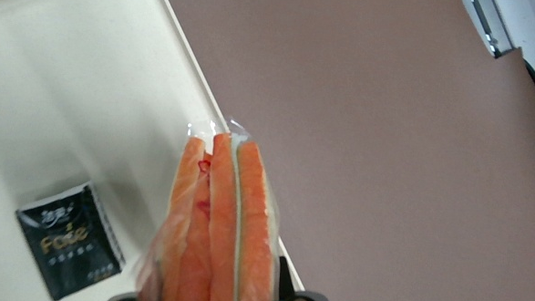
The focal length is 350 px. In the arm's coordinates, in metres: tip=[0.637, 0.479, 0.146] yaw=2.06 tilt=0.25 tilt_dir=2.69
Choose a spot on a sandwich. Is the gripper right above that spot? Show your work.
Sandwich: pixel (217, 251)
Where the gripper would land: (225, 271)
Error right in the picture: about -0.007 m
Error up in the picture: about 0.019 m
Picture right, in the arm's axes = (cos(yaw), sin(yaw)) = (cos(2.06), sin(2.06)) = (-0.470, 0.883)
Picture up, in the arm's axes = (-sin(yaw), cos(yaw)) = (-0.883, -0.470)
Move = error right * picture right + error up * picture up = -0.007 * (-0.470, 0.883) + 0.019 * (-0.883, -0.470) = (-0.013, -0.015) m
New position = tip + move = (0.637, 0.479) + (-0.013, -0.015) = (0.624, 0.464) m
Length of the move = sqrt((-0.013)^2 + (-0.015)^2) = 0.01985 m
Lined up (within 0.02 m)? 0.01985 < 0.02, so yes
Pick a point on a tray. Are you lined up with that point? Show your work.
Tray: pixel (53, 78)
Where the gripper would land: (225, 271)
Error right in the picture: about -0.116 m
Error up in the picture: about 0.116 m
Picture right, in the arm's axes = (cos(yaw), sin(yaw)) = (cos(2.06), sin(2.06)) = (-0.470, 0.883)
Picture up, in the arm's axes = (-sin(yaw), cos(yaw)) = (-0.883, -0.470)
Move = error right * picture right + error up * picture up = -0.116 * (-0.470, 0.883) + 0.116 * (-0.883, -0.470) = (-0.048, -0.157) m
New position = tip + move = (0.637, 0.479) + (-0.048, -0.157) = (0.589, 0.322) m
Length of the move = sqrt((-0.048)^2 + (-0.157)^2) = 0.164 m
Lined up (within 0.02 m)? 0.164 >= 0.02, so no
